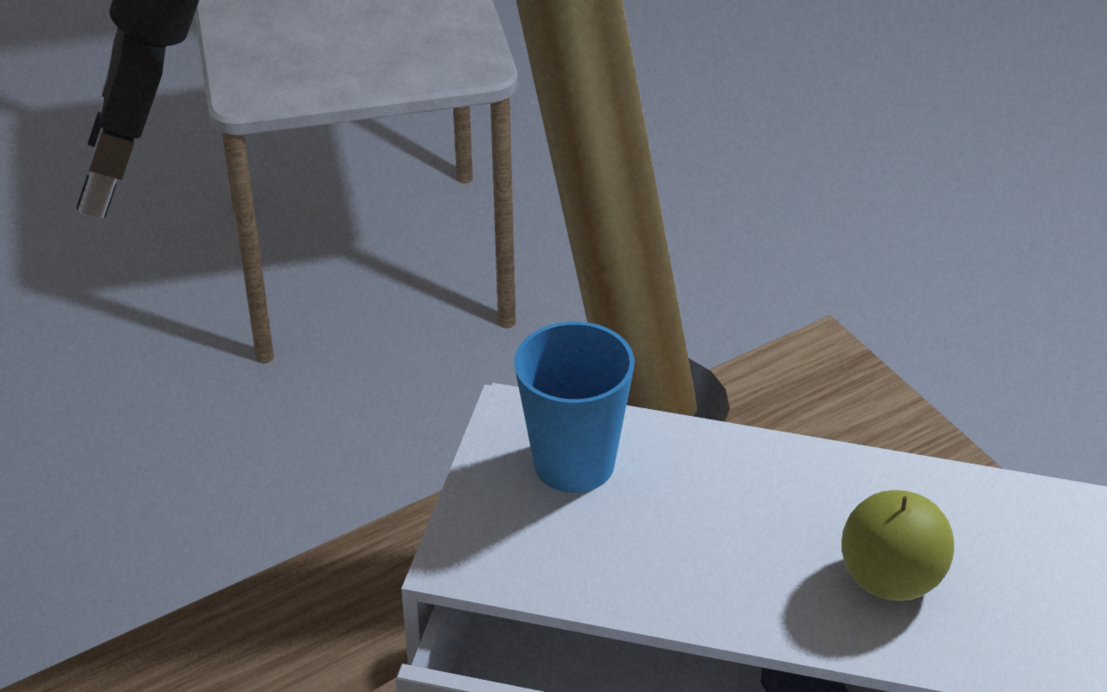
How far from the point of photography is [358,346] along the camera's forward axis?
3.16 meters

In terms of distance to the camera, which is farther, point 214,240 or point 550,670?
point 214,240

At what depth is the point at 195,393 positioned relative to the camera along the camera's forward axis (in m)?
3.09

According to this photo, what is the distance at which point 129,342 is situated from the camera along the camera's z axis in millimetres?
3175

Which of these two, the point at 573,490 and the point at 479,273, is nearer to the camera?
the point at 573,490

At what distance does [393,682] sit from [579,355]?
20.15 inches

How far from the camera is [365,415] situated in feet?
10.00

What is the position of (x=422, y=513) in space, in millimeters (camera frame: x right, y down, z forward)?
(-123, 158, 1923)

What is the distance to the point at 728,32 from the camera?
12.482 ft

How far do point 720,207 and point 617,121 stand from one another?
6.169 feet

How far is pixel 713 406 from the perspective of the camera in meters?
1.78

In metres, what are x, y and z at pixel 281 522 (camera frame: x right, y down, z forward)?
(-0.385, 0.249, 2.889)

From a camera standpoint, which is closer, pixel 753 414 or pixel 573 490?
pixel 573 490

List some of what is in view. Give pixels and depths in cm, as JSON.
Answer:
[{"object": "cup", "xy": [579, 426], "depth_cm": 124.4}]

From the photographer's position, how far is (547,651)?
131.2 cm

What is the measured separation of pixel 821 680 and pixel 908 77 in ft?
8.44

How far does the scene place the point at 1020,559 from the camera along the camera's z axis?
4.102ft

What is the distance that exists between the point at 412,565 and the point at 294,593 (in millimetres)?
625
